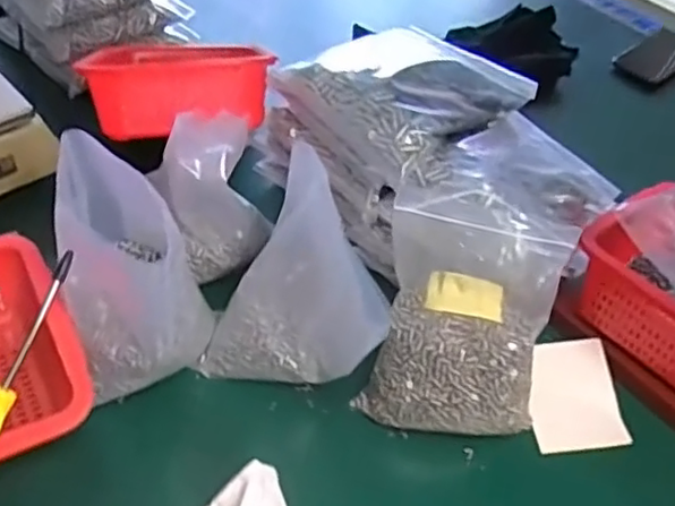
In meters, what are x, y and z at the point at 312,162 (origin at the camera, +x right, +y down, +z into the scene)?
(-0.021, -0.074, 0.595)

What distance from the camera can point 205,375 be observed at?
2.248 feet

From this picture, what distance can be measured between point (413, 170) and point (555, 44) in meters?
0.567

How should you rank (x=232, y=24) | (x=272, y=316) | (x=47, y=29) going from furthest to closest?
(x=232, y=24) > (x=47, y=29) > (x=272, y=316)

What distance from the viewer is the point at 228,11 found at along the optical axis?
118.3cm

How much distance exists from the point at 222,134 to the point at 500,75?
28.6 centimetres

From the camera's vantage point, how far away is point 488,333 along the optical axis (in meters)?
0.611

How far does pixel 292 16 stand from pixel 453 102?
601 mm

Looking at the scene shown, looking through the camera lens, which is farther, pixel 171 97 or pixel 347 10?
pixel 347 10

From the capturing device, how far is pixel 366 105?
0.683m

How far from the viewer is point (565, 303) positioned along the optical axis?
0.785 m

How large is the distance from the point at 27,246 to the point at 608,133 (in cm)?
79.8

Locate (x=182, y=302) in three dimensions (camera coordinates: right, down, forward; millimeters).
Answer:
(-130, 42, 610)

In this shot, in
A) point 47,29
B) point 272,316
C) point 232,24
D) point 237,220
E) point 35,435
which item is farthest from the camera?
point 232,24

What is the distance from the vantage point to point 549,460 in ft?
2.190

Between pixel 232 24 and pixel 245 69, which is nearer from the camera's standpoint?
pixel 245 69

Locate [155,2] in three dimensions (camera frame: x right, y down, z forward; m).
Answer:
(-0.253, -0.348, 1.018)

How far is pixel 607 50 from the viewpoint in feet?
3.735

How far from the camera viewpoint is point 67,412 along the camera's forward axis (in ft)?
1.838

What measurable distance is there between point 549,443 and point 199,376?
1.094 feet

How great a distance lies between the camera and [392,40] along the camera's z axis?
76.2cm

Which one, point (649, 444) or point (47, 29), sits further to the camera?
point (47, 29)

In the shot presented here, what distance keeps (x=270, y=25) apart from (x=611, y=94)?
542 mm
